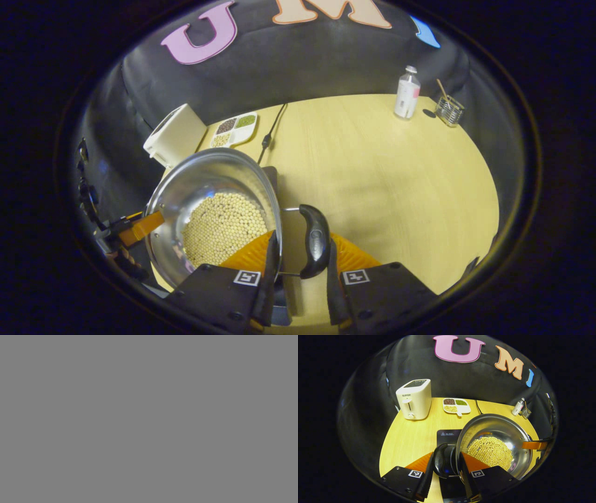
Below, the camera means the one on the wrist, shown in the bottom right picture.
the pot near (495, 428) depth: 0.20 m.
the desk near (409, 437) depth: 0.26 m.
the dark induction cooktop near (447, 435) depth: 0.22 m.
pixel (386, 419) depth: 0.47 m.
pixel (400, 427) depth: 0.29 m.
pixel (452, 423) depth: 0.33 m.
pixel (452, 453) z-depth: 0.17 m.
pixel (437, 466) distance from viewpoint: 0.09 m.
